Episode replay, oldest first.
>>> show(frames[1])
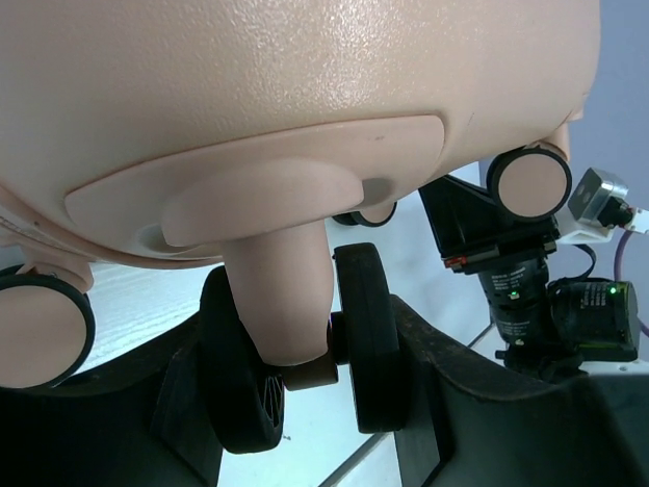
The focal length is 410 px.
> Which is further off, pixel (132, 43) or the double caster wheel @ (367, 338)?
The double caster wheel @ (367, 338).
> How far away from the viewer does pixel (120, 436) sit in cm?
6.1 centimeters.
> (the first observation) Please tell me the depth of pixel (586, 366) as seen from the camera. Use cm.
38.7 centimeters.
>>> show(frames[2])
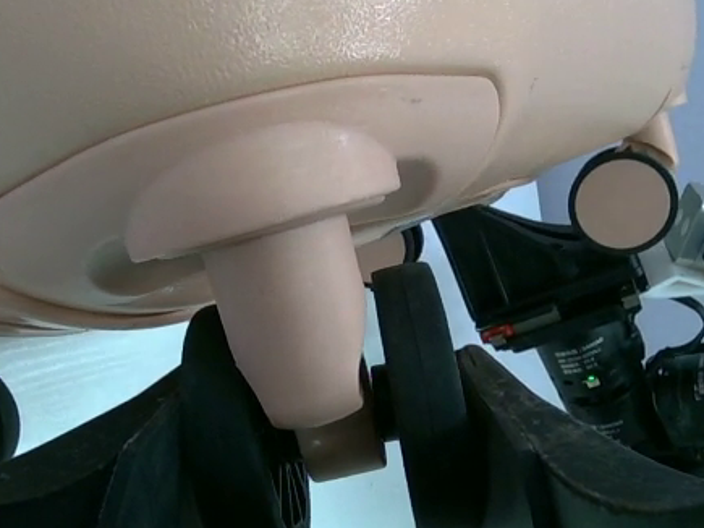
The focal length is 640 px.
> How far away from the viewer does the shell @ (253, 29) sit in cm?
7.0 centimeters.
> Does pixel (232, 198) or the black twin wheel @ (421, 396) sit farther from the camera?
The black twin wheel @ (421, 396).
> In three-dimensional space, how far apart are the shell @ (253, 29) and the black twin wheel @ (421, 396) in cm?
6.1 centimeters.
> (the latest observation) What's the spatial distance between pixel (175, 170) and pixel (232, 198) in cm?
0.8 centimeters.
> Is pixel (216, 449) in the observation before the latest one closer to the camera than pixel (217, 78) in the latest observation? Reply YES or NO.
NO.
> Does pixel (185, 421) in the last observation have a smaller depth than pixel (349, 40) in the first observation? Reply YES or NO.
NO.
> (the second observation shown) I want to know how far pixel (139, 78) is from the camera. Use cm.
7.0 centimeters.
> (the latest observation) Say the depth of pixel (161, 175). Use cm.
8.0 centimeters.
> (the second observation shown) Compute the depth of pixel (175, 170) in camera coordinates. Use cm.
7.9 centimeters.
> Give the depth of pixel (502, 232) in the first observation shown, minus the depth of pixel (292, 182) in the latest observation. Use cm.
27.2 centimeters.
